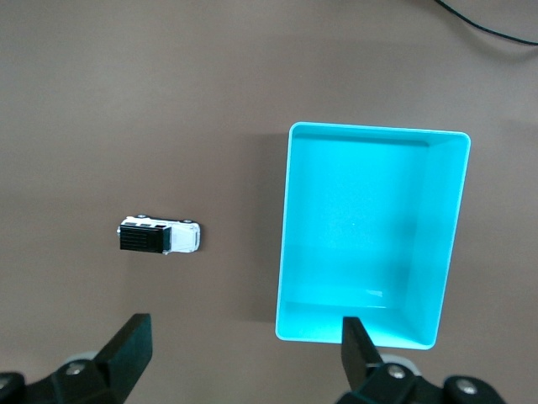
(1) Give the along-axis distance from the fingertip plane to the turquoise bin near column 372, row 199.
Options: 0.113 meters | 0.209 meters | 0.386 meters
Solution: 0.386 meters
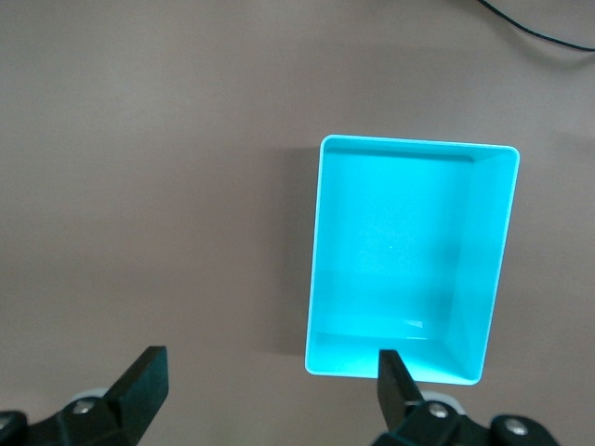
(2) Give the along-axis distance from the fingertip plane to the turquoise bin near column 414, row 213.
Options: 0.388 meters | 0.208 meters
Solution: 0.388 meters
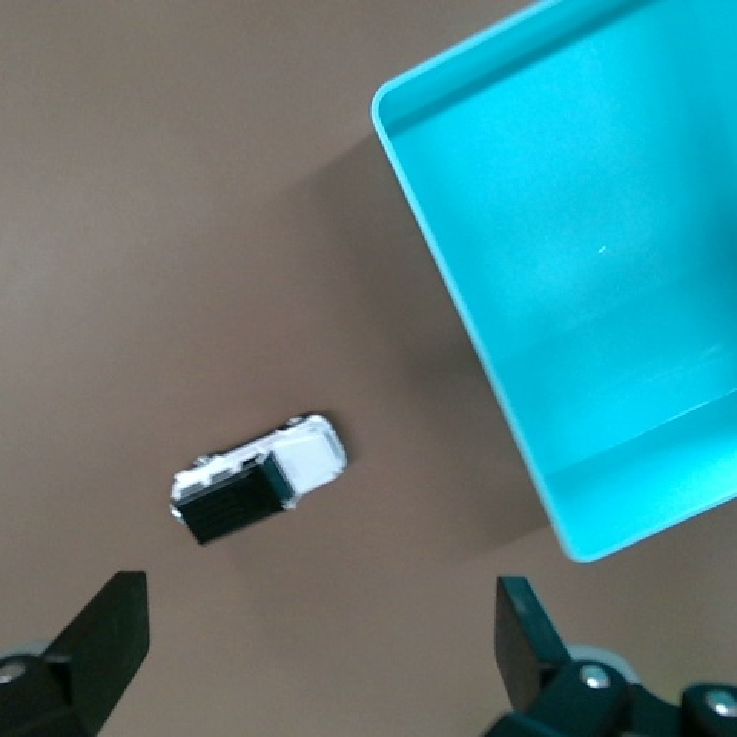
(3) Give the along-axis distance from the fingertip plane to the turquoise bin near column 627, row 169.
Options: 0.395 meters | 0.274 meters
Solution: 0.274 meters
